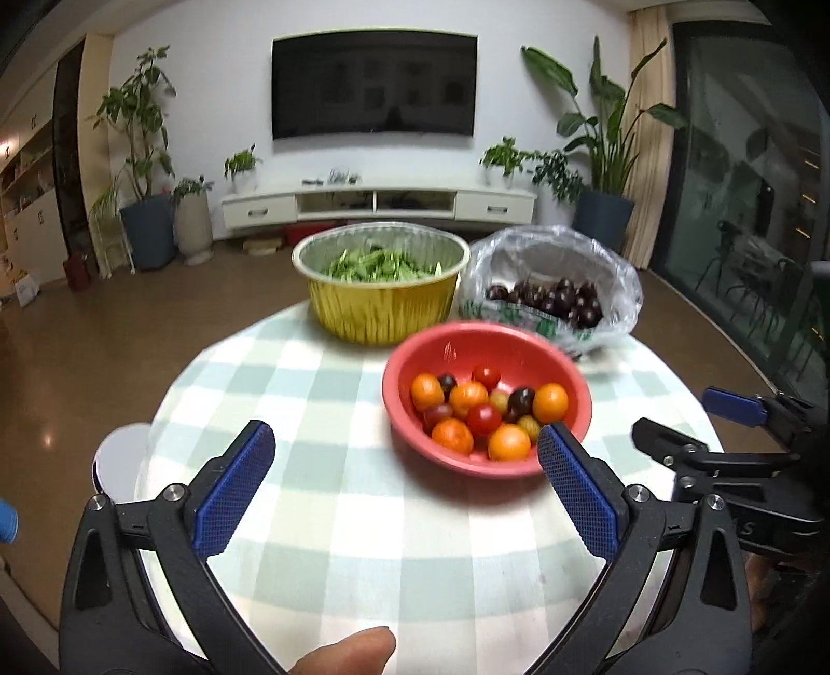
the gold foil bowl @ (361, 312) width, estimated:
18 cm
